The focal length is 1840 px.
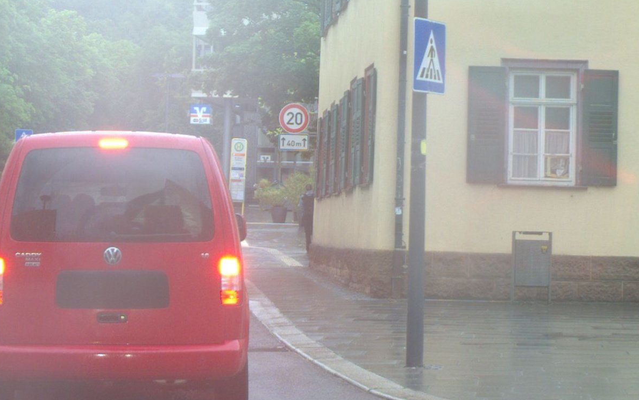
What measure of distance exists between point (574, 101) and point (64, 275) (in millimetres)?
19508

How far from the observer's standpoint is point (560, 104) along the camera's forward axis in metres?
24.6

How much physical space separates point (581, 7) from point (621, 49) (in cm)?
77

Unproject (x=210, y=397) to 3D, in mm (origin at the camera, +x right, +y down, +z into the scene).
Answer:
(-665, 1197, 11224)

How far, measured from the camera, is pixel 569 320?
80.0 feet

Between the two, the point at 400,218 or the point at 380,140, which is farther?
the point at 380,140

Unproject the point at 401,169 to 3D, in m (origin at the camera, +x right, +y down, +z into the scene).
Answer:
(1.08, -0.40, 24.37)

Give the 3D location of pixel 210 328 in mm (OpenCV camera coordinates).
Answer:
(-658, 772, 11126)

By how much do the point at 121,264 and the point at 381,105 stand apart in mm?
15790

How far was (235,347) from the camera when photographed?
441 inches

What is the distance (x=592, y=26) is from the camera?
24.6 m

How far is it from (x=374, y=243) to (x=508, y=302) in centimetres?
311

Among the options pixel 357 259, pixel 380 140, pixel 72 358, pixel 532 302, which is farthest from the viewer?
pixel 357 259

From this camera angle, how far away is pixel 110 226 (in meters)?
11.1

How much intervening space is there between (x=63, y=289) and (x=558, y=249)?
1344cm

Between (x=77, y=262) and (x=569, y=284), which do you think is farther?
(x=569, y=284)

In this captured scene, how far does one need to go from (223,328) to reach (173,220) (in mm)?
715

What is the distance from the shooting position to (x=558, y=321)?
23948mm

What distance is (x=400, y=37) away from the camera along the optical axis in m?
24.4

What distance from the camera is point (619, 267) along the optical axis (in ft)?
80.4

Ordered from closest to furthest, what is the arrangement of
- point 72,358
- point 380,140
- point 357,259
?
point 72,358
point 380,140
point 357,259

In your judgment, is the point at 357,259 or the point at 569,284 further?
the point at 357,259

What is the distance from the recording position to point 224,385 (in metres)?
11.1
